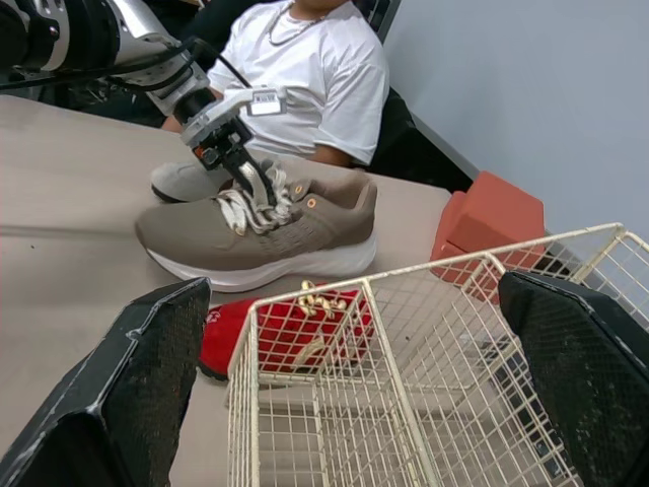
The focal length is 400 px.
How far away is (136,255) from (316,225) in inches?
6.89

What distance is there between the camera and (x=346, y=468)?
282 millimetres

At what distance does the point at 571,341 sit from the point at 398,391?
11.7 centimetres

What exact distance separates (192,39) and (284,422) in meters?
0.344

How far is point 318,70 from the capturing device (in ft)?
2.894

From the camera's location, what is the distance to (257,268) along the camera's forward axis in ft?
1.219

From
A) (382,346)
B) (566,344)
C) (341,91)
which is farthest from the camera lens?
(341,91)

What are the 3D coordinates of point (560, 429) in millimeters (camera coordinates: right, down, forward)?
(47, 35, 76)

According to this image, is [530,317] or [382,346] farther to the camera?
[382,346]

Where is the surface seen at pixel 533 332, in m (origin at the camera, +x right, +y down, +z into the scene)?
(0.047, 0.018, 0.086)

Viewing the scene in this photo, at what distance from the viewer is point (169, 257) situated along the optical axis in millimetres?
345

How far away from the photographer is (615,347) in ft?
0.206

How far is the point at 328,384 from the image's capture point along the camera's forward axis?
0.311 meters

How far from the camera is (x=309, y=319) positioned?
0.307 metres

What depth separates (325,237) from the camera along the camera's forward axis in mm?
390

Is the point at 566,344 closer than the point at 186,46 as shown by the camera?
Yes

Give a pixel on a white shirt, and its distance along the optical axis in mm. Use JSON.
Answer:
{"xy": [303, 71], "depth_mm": 884}

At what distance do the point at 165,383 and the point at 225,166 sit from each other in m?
0.344
